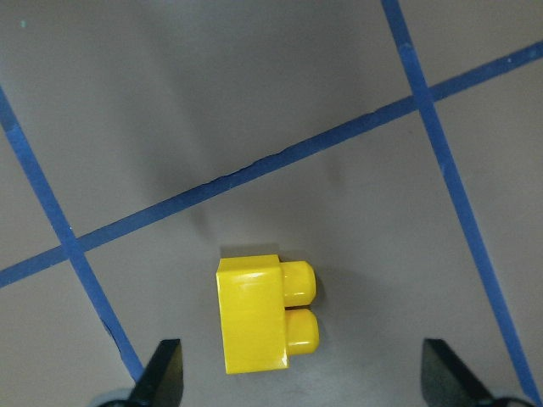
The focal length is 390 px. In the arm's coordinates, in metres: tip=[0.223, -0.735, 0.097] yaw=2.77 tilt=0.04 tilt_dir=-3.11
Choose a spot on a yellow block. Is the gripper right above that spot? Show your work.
Yellow block: pixel (255, 315)
Going straight down, the gripper lands at: (292, 294)
Error right in the picture ≈ -0.022 m
Error up in the picture ≈ -0.011 m
Picture right, in the arm's axes = (cos(yaw), sin(yaw)) = (cos(2.77), sin(2.77)) = (-0.932, 0.363)
Picture up, in the arm's axes = (-sin(yaw), cos(yaw)) = (-0.363, -0.932)
Move = error right * picture right + error up * picture up = -0.022 * (-0.932, 0.363) + (-0.011) * (-0.363, -0.932) = (0.024, 0.002) m
Target = tip + move = (0.223, -0.735) + (0.024, 0.002) = (0.247, -0.733) m
Distance to move = sqrt(0.024^2 + 0.002^2) = 0.024 m
Lined up (within 0.02 m)? 0.024 >= 0.02, so no
